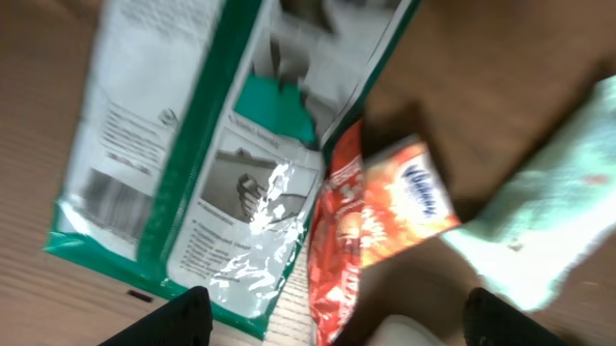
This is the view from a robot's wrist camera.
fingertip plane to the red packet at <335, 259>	2.8 in
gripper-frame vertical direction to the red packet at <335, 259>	down
